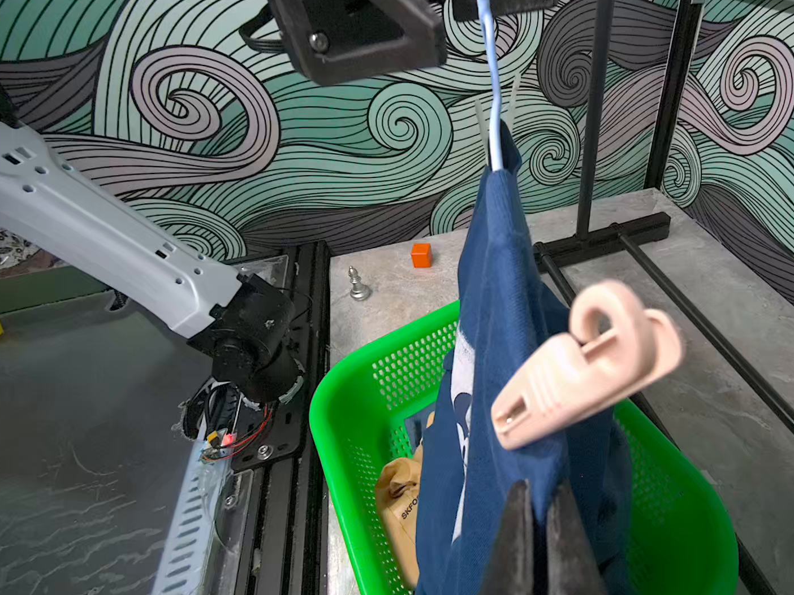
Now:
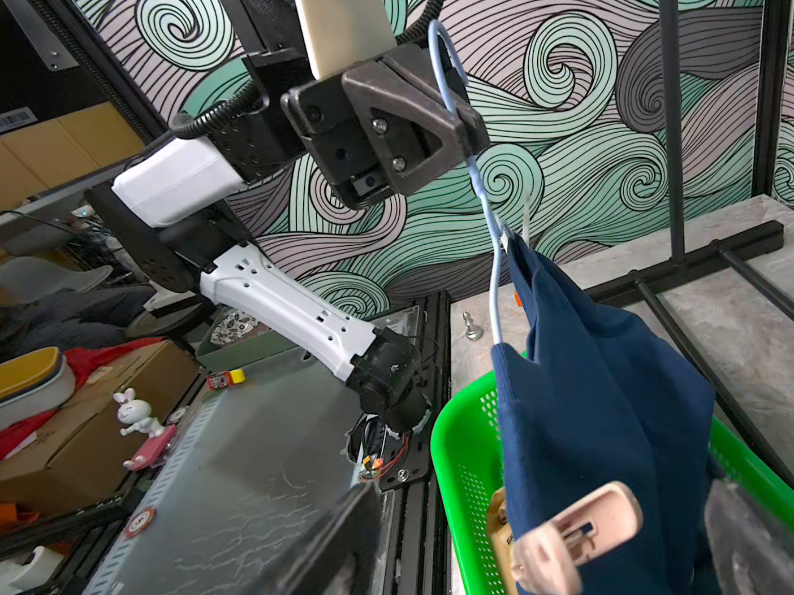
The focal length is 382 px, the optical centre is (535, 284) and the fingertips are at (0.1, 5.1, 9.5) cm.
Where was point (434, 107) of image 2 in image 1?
out of view
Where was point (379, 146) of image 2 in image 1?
[289, 9]
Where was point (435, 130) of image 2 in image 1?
[399, 18]
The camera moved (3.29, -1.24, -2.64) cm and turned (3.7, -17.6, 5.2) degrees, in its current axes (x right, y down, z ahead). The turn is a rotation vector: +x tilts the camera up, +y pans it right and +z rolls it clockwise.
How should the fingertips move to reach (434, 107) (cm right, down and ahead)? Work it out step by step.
In image 1: out of view, so can't triangulate
Depth by eye ≈ 18.4 cm
Right of the camera ≈ -4.9 cm
Down from the camera ≈ -8.0 cm
From the fingertips = (right, down, depth) - fingertips = (-4.9, -8.0, 18.4) - (0.1, 5.1, 9.5) = (-5.0, -13.1, 8.9) cm
Would closing now pinch that exact spot? no
